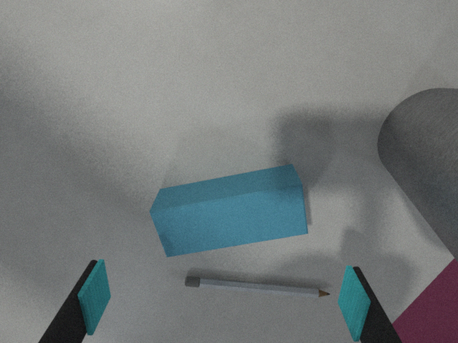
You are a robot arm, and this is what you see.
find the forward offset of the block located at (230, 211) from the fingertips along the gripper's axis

approximately 4.9 cm

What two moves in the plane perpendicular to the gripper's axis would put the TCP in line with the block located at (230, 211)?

right by 0.2 cm and up by 0.4 cm

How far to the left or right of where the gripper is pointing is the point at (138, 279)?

left by 6.9 cm

